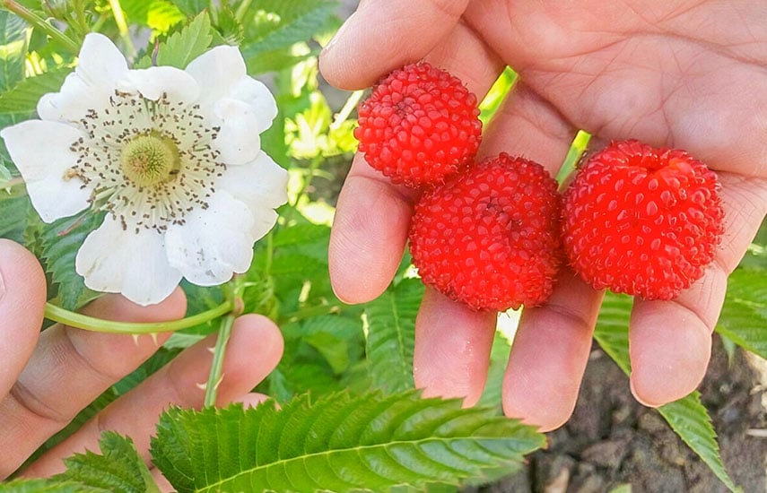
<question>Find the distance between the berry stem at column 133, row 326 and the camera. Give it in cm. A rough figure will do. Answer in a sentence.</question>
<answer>The depth is 24 centimeters.</answer>
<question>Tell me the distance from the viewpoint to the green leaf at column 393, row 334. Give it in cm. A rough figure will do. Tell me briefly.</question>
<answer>About 28 centimeters from the camera.</answer>
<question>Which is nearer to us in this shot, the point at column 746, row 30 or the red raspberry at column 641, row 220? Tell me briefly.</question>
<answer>Looks like the red raspberry at column 641, row 220.</answer>
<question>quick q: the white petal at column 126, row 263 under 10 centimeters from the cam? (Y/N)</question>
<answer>N.</answer>
